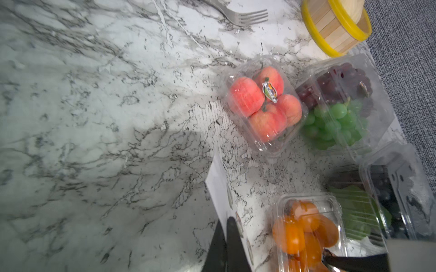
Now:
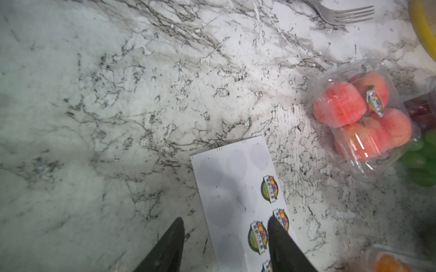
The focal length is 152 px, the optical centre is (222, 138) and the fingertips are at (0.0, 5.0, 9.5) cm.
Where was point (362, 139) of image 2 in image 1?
[263, 123]
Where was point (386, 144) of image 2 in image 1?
[282, 124]
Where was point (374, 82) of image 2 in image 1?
[269, 74]
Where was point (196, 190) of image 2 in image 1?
[112, 206]
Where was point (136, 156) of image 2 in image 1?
[21, 189]
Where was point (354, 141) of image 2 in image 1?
[258, 126]
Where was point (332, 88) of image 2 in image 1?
[233, 83]
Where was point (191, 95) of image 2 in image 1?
[91, 108]
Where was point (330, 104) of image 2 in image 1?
[233, 98]
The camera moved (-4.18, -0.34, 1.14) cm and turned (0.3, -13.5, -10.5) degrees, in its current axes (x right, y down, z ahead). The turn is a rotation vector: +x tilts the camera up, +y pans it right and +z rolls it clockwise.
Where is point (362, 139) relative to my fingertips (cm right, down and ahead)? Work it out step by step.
In image 1: (263, 123)
Lens distortion: small
With the camera's turn undone = (263, 123) rotated by (-0.3, 13.5, 10.5) degrees = (307, 134)
Parallax in x = 307 - 362 = -55 px
Pixels from centre = 307 - 222 = 85 px
Depth = (focal length * move right - pixels from centre * move ahead) / parallax = (152 * (-4.18) - 85 * 1.14) / (-55) = (-635.36 - 96.9) / (-55) = -732.26 / (-55) = 13.3 cm
Right of the camera = (x - centre x) * depth / focal length = (362 - 222) * 13.3 / 152 = 12.2 cm
Down from the camera = (y - centre y) * depth / focal length = (139 - 138) * 13.3 / 152 = 0.1 cm
From the fingertips = (right, down, depth) - fingertips = (12.2, 0.1, 13.3) - (0.0, 5.0, 9.5) = (12.2, -4.9, 3.8) cm
Between the fingers? no
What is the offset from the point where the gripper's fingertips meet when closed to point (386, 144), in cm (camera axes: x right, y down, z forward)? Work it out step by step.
In image 1: (282, 124)
Lens distortion: small
With the camera's turn undone = (282, 124) rotated by (-0.3, 13.5, 10.5) degrees = (330, 139)
Parallax in x = 330 - 386 = -56 px
Pixels from centre = 330 - 222 = 108 px
Depth = (focal length * move right - pixels from centre * move ahead) / parallax = (152 * (-4.18) - 108 * 1.14) / (-56) = (-635.36 - 123.12) / (-56) = -758.48 / (-56) = 13.5 cm
Right of the camera = (x - centre x) * depth / focal length = (386 - 222) * 13.5 / 152 = 14.6 cm
Down from the camera = (y - centre y) * depth / focal length = (144 - 138) * 13.5 / 152 = 0.5 cm
From the fingertips = (right, down, depth) - fingertips = (14.6, 0.5, 13.5) - (0.0, 5.0, 9.5) = (14.6, -4.5, 4.0) cm
Between the fingers? no
